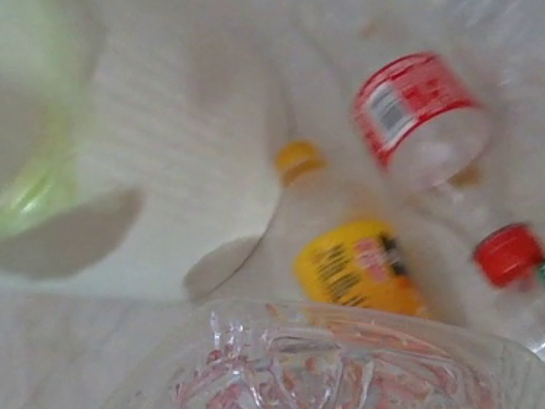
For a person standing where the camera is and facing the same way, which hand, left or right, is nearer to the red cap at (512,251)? right
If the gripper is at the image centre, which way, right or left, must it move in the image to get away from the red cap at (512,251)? left
